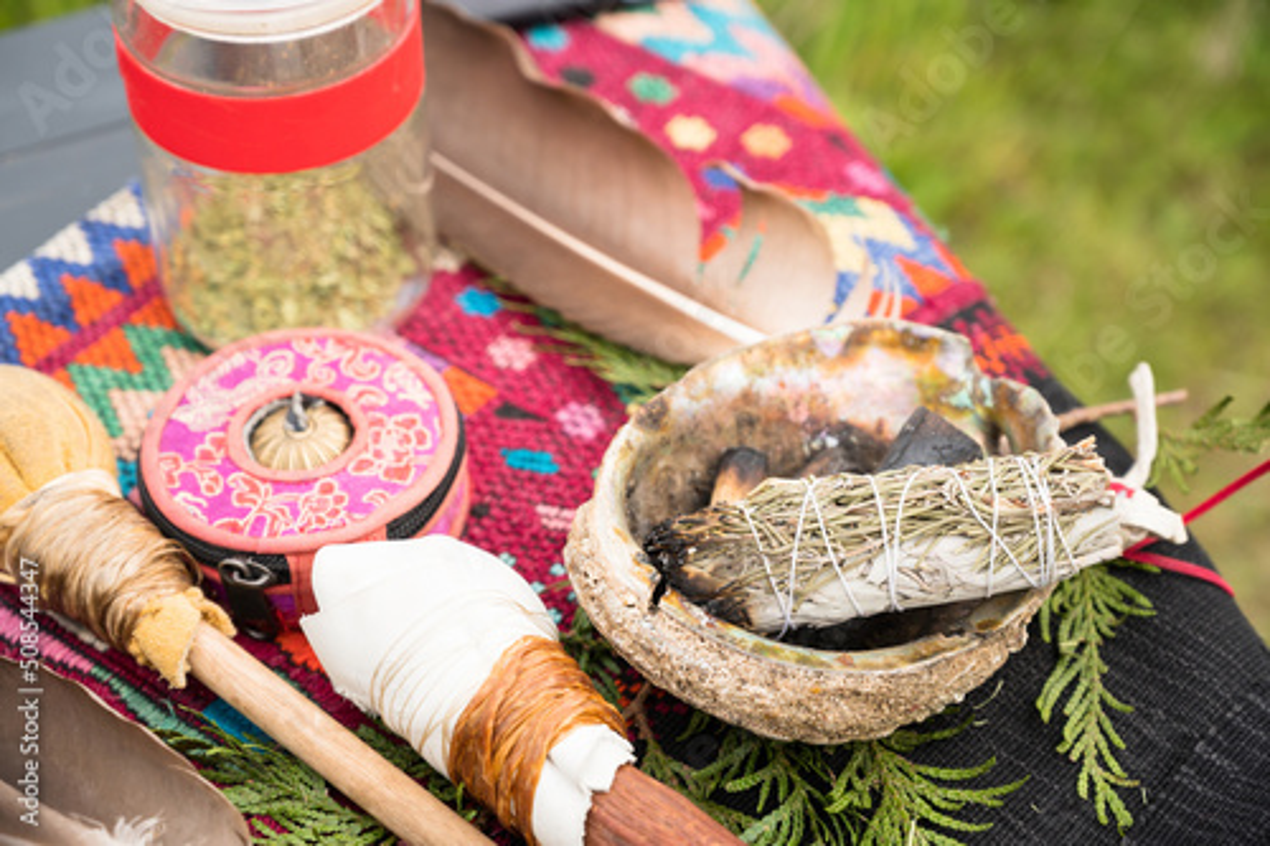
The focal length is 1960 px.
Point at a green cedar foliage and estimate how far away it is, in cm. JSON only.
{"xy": [1085, 682], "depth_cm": 47.8}
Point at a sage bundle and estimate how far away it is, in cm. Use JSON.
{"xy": [890, 537], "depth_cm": 42.9}
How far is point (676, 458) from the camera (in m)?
0.47
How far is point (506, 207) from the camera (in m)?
0.57
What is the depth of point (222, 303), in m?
0.54
